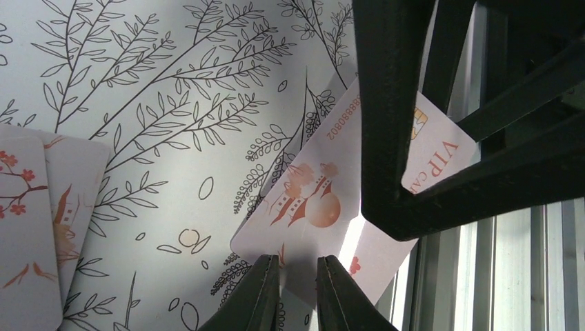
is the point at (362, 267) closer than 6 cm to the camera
no
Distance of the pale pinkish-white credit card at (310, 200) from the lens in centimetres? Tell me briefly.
It's roughly 10.3 cm from the lens.
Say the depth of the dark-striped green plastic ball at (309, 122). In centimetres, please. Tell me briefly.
This photo doesn't show any dark-striped green plastic ball.
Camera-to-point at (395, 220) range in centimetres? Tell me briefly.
About 8.2 cm from the camera.
